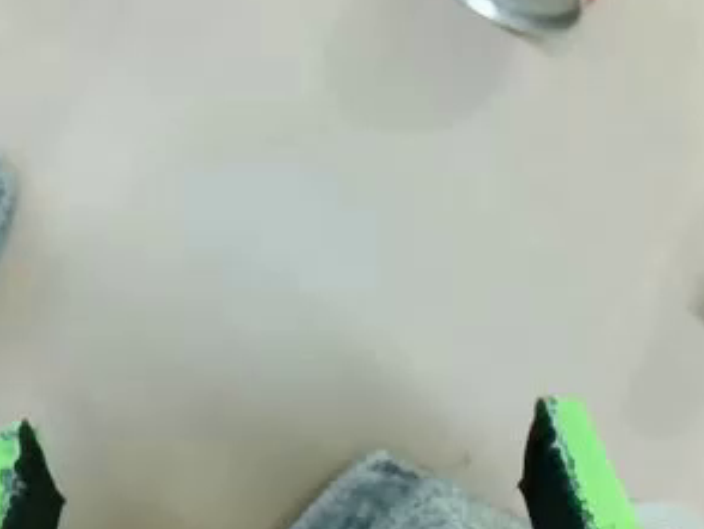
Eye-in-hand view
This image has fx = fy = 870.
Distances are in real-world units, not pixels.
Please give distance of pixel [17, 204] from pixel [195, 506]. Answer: 10.1 centimetres
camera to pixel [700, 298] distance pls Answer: 28.5 centimetres
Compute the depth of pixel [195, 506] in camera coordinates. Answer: 24.2 centimetres
